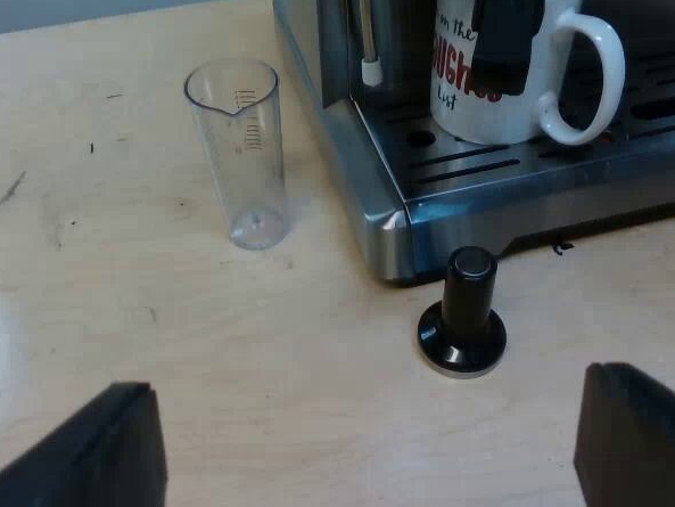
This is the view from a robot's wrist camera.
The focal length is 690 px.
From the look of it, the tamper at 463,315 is 36cm from the camera.
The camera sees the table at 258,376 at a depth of 39cm.
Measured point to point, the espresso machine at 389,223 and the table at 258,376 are 11cm apart.
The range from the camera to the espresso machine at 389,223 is 39cm.
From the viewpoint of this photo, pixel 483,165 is 42cm away.
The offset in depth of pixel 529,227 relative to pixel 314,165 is -10cm.
